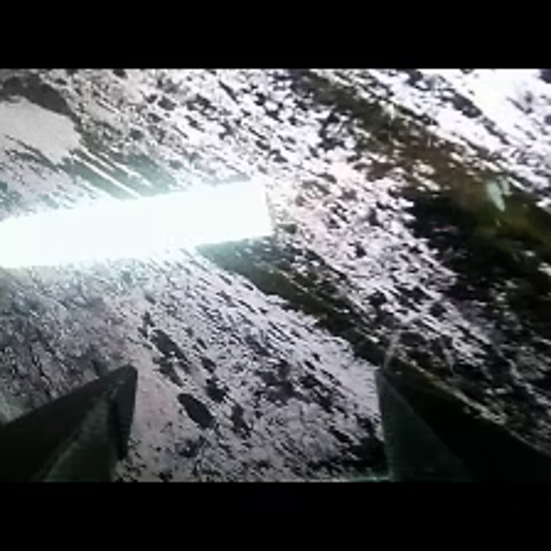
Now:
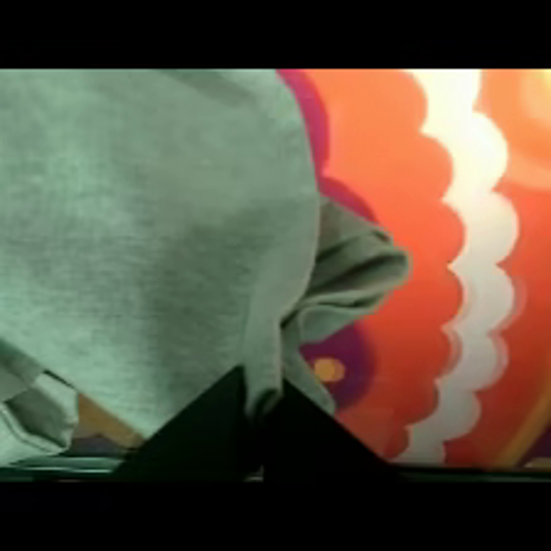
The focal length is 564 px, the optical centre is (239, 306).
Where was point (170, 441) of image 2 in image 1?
on the gripper
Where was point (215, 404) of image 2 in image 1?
on the gripper
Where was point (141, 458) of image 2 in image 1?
on the gripper
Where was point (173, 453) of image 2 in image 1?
on the gripper
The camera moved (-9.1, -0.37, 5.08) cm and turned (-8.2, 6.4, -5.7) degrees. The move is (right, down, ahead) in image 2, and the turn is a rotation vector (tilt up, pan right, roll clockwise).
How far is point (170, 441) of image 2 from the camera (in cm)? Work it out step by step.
Match in image 1: it moves with the camera, so can't triangulate
Depth by eye ≈ 11.3 cm
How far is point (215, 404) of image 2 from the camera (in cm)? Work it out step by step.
Match in image 1: it moves with the camera, so can't triangulate
Depth by eye ≈ 13.4 cm
